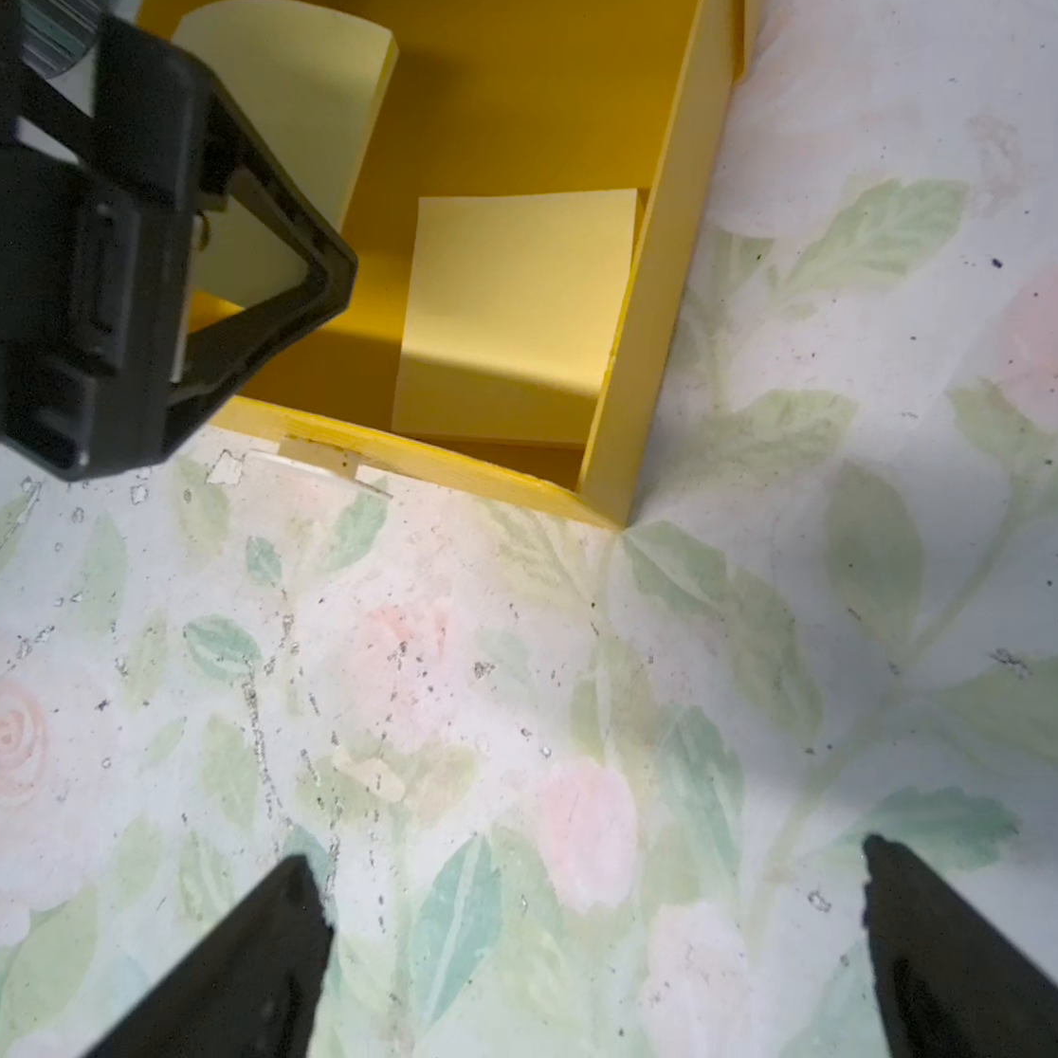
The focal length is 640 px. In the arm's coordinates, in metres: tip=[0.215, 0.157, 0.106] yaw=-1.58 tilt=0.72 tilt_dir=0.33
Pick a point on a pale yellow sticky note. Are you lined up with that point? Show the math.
Pale yellow sticky note: at (520, 265)
Where the gripper would land, going straight down: (689, 770)
Gap right in the picture ≈ -0.049 m
Gap up in the picture ≈ 0.147 m
Picture right, in the arm's axes = (cos(yaw), sin(yaw)) = (cos(-1.58), sin(-1.58)) = (-0.009, -1.000)
Picture up, in the arm's axes = (-sin(yaw), cos(yaw)) = (1.000, -0.009)
Move = gap right * picture right + gap up * picture up = -0.049 * (-0.009, -1.000) + 0.147 * (1.000, -0.009) = (0.147, 0.048) m
New position = tip + move = (0.215, 0.157) + (0.147, 0.048) = (0.362, 0.205) m
Distance to move = sqrt(0.147^2 + 0.048^2) = 0.155 m
Lined up (within 0.02 m)? 0.155 >= 0.02, so no
